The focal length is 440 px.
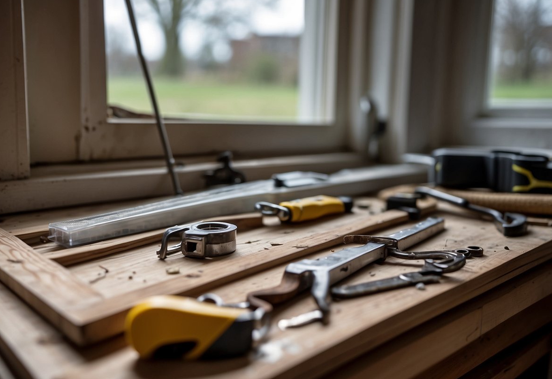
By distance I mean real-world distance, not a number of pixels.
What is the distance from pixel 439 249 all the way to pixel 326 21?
0.93 meters

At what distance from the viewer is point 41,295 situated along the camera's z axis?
43 cm

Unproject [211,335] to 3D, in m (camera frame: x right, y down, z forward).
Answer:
(-0.05, 0.12, 0.35)

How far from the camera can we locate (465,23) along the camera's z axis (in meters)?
1.37

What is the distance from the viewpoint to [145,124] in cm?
95

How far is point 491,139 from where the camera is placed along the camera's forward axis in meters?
1.32

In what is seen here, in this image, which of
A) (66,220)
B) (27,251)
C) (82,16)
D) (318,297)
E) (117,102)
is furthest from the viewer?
(117,102)

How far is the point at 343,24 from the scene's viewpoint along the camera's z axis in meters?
1.36

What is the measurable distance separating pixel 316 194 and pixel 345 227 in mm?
239

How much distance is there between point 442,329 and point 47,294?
43cm

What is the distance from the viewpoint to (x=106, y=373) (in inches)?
13.4

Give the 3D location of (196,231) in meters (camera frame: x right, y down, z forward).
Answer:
(-0.11, 0.06, 0.59)

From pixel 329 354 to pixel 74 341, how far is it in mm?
220

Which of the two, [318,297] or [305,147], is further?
[305,147]

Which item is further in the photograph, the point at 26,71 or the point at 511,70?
the point at 511,70

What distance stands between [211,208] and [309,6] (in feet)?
2.78

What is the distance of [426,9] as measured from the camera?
1309 millimetres

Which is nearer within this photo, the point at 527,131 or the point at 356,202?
the point at 356,202

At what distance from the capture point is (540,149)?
3.90 ft

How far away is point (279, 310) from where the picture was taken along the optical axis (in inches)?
17.4

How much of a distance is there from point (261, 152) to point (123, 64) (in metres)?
0.40

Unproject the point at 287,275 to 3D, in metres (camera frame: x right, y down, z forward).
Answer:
(0.01, 0.10, 0.49)

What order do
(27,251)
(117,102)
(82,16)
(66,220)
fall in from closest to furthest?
(27,251), (66,220), (82,16), (117,102)
